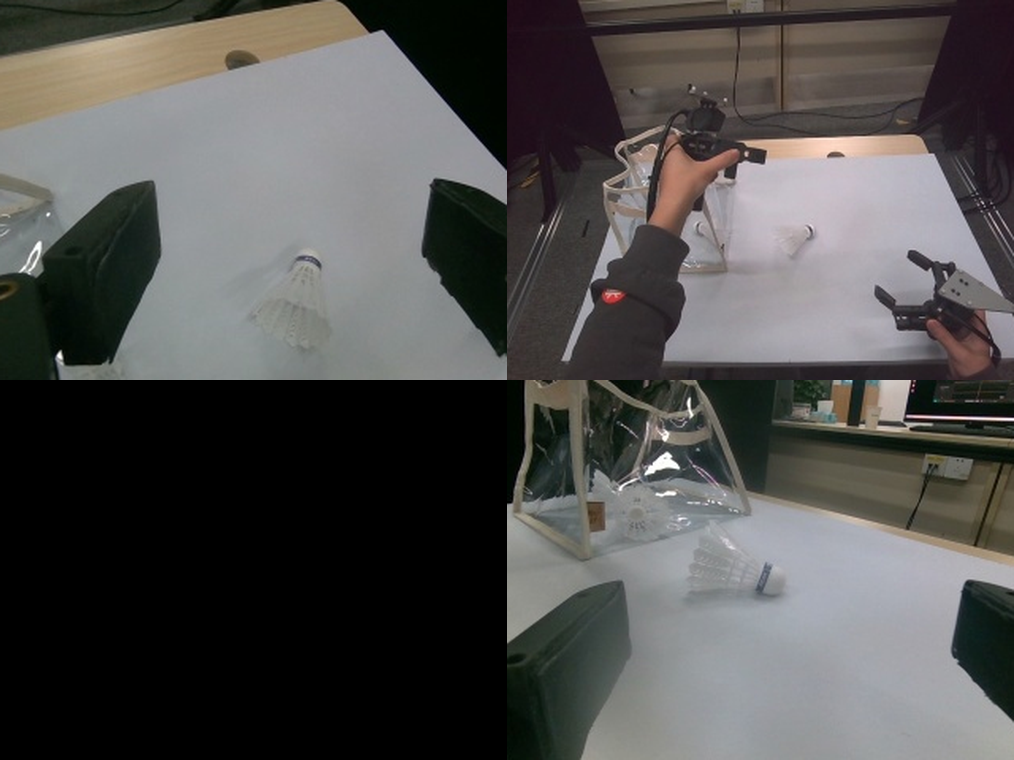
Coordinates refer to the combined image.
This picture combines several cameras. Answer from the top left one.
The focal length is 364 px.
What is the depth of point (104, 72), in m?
0.406
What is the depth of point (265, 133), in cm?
40.8
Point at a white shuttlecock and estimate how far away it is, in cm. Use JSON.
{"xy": [296, 305], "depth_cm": 32.6}
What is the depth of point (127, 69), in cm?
41.7
